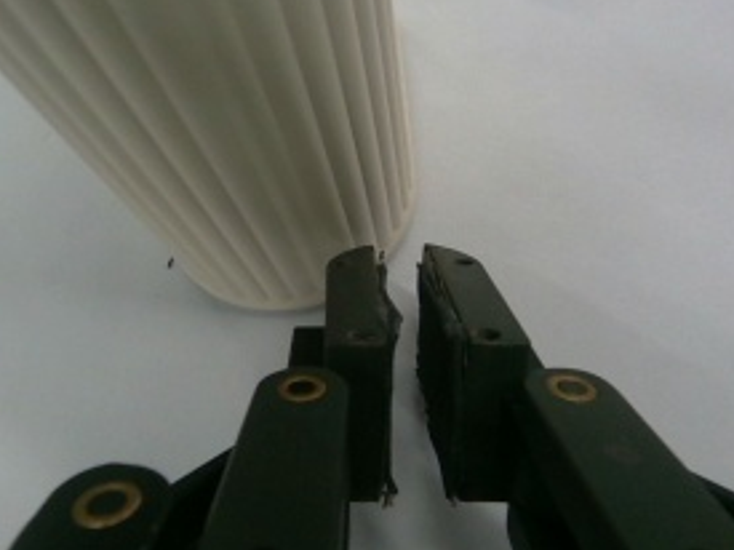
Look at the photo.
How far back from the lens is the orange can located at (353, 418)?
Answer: I can't tell, because I don't see any orange can.
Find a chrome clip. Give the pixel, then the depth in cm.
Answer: I can't find the chrome clip in this picture.
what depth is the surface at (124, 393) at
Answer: 11.8 cm, roughly.
